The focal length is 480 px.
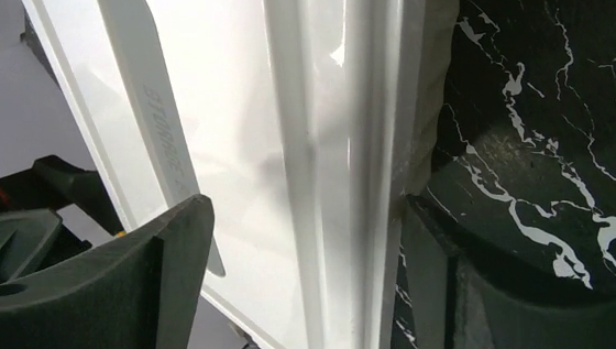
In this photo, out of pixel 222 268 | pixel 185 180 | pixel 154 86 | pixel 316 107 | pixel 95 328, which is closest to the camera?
pixel 95 328

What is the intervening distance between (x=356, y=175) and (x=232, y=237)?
10.1cm

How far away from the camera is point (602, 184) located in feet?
0.827

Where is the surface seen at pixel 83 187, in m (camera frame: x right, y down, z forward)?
(-0.195, 0.011, 0.424)

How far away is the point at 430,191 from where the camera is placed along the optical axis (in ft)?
1.147

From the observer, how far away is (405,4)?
0.101 meters

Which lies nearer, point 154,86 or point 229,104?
point 229,104

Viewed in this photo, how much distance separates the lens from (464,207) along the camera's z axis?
1.096 feet

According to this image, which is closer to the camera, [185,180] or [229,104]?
[229,104]

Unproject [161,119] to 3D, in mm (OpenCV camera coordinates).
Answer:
(-64, -24, 211)

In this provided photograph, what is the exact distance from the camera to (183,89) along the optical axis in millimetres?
180

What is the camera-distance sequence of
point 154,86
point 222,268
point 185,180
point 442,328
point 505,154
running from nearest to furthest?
point 442,328 < point 154,86 < point 185,180 < point 222,268 < point 505,154

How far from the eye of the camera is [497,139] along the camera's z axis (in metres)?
0.284

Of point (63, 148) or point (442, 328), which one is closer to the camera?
point (442, 328)

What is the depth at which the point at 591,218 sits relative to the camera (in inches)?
10.56

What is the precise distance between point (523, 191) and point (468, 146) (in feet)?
0.141

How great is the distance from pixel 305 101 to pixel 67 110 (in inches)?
36.69

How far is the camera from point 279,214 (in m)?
0.174

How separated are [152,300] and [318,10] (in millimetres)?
74

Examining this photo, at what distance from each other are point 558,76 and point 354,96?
6.74 inches

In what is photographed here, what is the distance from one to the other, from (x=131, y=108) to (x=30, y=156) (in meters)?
0.785

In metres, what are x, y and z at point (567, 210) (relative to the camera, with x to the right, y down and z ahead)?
(0.154, 0.022, 0.277)

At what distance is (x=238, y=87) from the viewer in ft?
0.494
